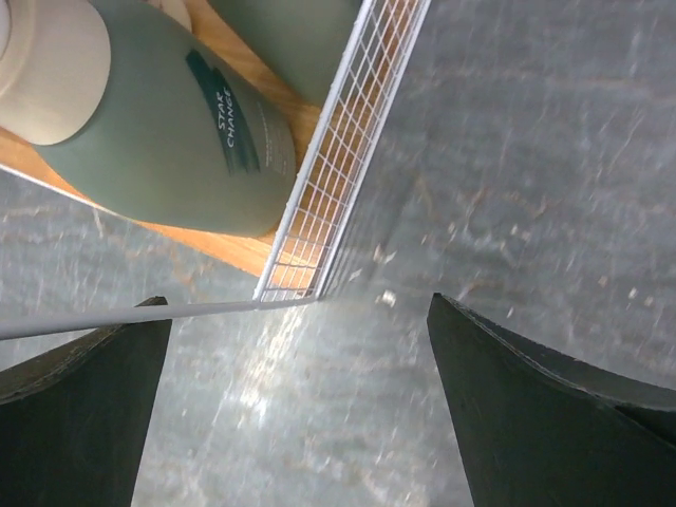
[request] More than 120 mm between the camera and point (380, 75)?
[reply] Yes.
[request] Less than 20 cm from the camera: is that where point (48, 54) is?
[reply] Yes.
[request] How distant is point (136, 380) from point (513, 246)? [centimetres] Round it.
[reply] That's roughly 20 cm.
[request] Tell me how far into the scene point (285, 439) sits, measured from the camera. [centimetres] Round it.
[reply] Estimated at 27 cm.
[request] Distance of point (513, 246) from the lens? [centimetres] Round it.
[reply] Maybe 24 cm.
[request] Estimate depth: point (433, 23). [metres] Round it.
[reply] 0.26 m, roughly.
